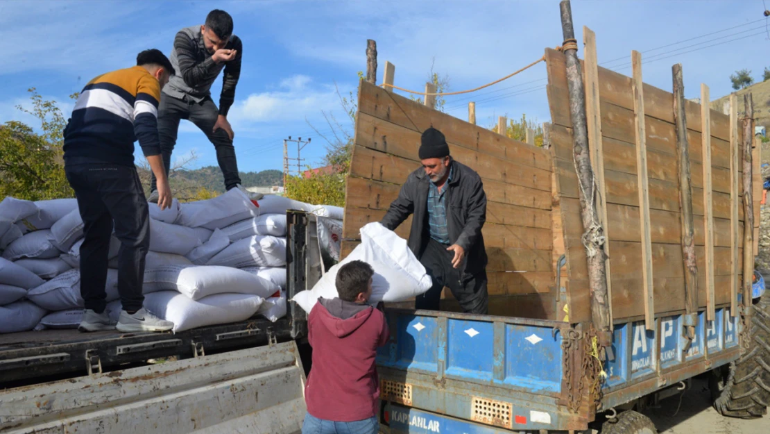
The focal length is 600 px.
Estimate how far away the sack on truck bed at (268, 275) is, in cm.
425.8
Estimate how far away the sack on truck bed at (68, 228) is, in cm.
386.7
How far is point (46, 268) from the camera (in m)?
3.84
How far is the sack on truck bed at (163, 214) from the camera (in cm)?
423.4
